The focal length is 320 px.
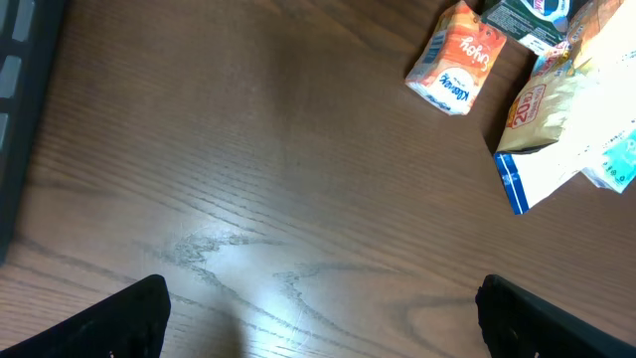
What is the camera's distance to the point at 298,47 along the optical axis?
26.1 centimetres

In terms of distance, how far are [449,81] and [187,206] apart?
232 millimetres

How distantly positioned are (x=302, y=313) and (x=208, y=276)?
3.60 inches

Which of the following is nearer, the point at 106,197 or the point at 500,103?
the point at 106,197

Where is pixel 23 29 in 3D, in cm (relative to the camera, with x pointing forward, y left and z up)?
(19.6, 18.2, 9.2)

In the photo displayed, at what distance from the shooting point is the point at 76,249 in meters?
0.259

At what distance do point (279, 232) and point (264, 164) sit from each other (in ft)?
0.198

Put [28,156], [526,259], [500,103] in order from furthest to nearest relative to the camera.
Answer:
[526,259]
[500,103]
[28,156]

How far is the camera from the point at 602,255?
1.100 ft

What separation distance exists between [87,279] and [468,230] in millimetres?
339

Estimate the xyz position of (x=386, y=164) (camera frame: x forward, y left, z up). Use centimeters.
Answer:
(28.6, -5.9, 1.4)

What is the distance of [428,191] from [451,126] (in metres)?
0.062

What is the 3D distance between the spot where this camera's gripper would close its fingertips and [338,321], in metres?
0.231

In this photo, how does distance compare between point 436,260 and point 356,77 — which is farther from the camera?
point 436,260

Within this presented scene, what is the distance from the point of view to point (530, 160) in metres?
0.270

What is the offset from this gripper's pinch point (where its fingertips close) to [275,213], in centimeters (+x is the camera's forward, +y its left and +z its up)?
(18.3, 3.7, 0.5)

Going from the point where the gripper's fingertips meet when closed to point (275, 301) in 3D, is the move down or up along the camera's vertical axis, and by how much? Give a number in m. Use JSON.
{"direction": "down", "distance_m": 0.076}

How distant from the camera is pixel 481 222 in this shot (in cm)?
30.9

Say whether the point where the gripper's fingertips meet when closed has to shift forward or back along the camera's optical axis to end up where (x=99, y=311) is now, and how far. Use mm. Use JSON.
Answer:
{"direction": "back", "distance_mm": 26}

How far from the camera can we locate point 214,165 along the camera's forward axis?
26.5 centimetres

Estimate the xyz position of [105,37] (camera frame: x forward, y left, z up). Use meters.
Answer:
(0.239, 0.160, 0.107)

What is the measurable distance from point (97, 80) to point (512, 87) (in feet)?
1.144

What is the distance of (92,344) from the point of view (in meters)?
0.065

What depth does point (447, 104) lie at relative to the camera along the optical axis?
0.853 ft

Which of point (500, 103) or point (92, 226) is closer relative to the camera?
point (92, 226)

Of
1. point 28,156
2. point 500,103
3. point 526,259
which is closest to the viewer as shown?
point 28,156

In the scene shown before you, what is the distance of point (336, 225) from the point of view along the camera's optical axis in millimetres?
288
